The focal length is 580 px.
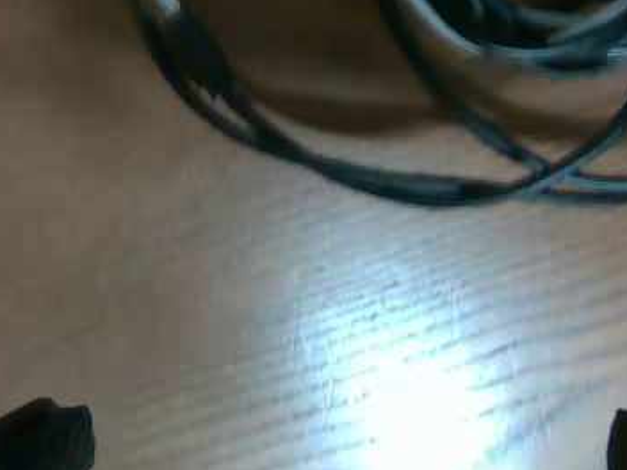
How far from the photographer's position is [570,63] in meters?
0.165

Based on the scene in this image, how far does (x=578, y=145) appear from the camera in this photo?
0.570ft

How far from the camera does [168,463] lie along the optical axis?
0.653ft

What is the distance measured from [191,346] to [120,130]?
70 mm

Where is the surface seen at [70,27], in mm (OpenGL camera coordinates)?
(-67, 58, -165)

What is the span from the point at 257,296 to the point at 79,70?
8.4 centimetres

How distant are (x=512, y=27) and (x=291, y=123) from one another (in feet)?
0.228

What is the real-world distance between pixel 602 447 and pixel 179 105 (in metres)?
0.185

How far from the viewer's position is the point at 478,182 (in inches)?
6.94

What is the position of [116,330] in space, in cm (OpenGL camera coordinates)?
(-6.2, -3.0, -18.7)

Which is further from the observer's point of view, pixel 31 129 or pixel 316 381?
pixel 316 381

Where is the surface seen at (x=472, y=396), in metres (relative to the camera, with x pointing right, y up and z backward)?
(0.055, -0.055, -0.195)

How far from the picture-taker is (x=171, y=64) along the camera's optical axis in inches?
6.55

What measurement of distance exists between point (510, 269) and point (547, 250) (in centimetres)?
1.4

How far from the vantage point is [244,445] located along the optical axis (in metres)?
0.198

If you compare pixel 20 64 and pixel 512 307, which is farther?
pixel 512 307

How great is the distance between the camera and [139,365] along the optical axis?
190 millimetres

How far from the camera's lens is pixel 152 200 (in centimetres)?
17.7

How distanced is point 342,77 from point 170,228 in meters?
0.069

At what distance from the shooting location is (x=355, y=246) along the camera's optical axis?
0.181 metres
